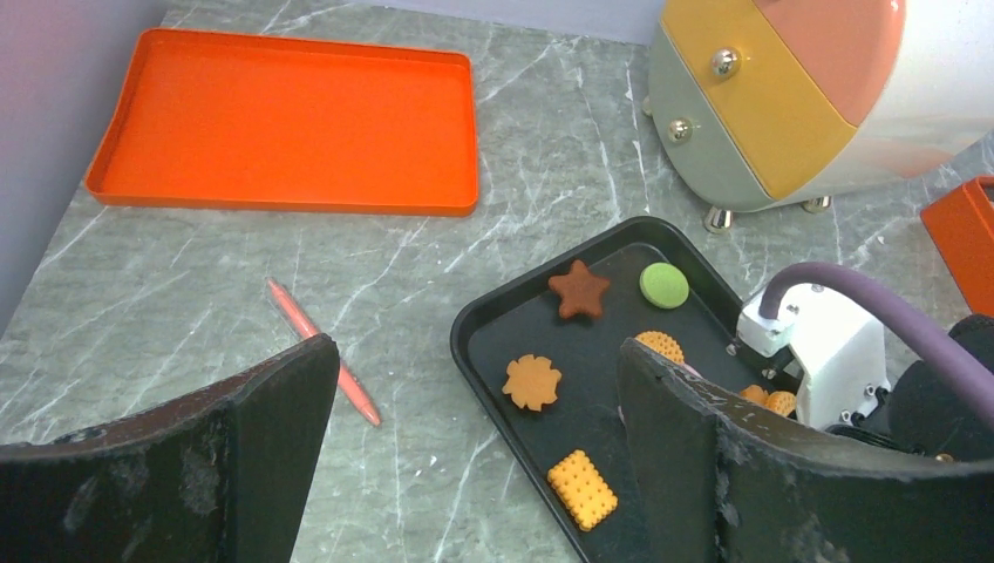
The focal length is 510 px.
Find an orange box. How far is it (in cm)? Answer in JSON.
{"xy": [958, 217], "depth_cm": 51.1}
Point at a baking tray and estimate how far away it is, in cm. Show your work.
Position in the image: (280, 123)
Endpoints: (113, 116), (473, 127)
Size in pixels = sqrt((473 - 113)**2 + (127 - 116)**2) = 360 px
Physical size ~ 32.4 cm
Depth = focal length * physical size / size in pixels = 510 * 32.4 / 360 = 45.9 cm
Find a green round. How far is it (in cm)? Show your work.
Position in the image: (664, 284)
Endpoints: (646, 268), (682, 303)
Size in pixels = sqrt((682 - 646)**2 + (303 - 268)**2) = 50 px
Physical size ~ 4.4 cm
Depth = focal length * physical size / size in pixels = 510 * 4.4 / 50 = 44.9 cm
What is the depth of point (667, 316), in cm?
44.4
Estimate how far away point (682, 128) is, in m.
0.466
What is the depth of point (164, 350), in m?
0.368
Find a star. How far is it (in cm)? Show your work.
Position in the image: (578, 286)
Endpoints: (551, 289), (606, 289)
Size in pixels = 606 - 551 = 55 px
Physical size ~ 4.6 cm
Depth = focal length * physical size / size in pixels = 510 * 4.6 / 55 = 42.7 cm
